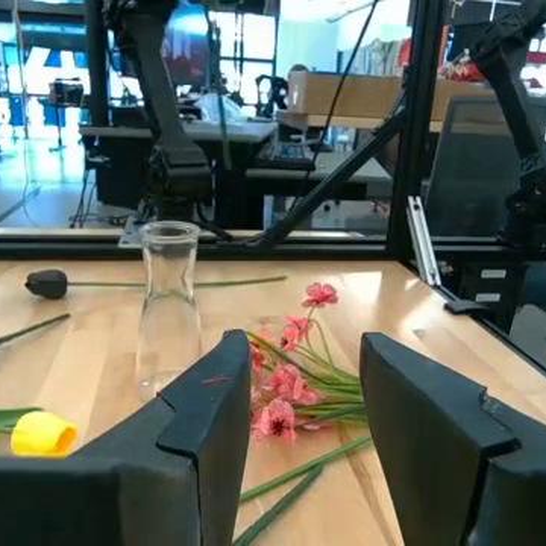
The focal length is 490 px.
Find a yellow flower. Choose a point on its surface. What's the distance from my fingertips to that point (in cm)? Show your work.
Where the fingertips would meet: at (308, 364), depth ≈ 11.0 cm
Yellow flower: at (44, 434), depth ≈ 31.9 cm
Forward = object depth − fingertip depth = 31.9 − 11.0 = 20.9 cm
Right of the fingertips ≈ -15.3 cm
Down from the fingertips ≈ 8.3 cm
Straight-line distance = √(forward² + right² + down²) = √(20.9² + (-15.3)² + 8.3²) = 27.2 cm
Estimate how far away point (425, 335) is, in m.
0.551
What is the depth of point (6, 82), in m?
4.891
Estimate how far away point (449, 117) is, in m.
2.196
